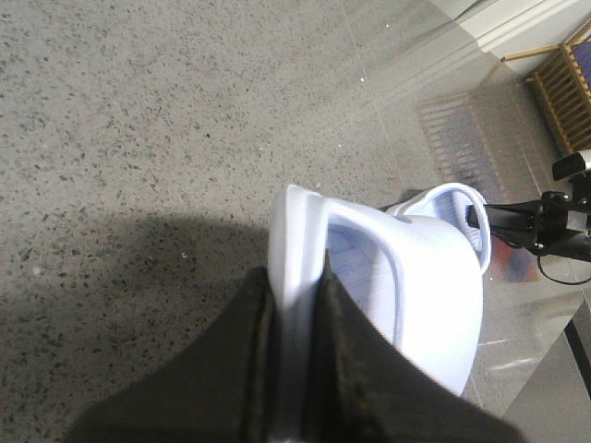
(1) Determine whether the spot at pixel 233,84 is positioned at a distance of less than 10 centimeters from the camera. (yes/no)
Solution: No.
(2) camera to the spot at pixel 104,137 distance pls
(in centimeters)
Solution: Roughly 22.9 centimeters.
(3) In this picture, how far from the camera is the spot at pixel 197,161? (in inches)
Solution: About 10.6 inches.
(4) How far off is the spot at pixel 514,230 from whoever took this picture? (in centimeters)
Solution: Estimated at 51.9 centimeters.
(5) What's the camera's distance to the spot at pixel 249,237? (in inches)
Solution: Close to 11.0 inches.
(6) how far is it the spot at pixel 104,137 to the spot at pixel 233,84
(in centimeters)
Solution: Best guess: 11.9 centimeters.
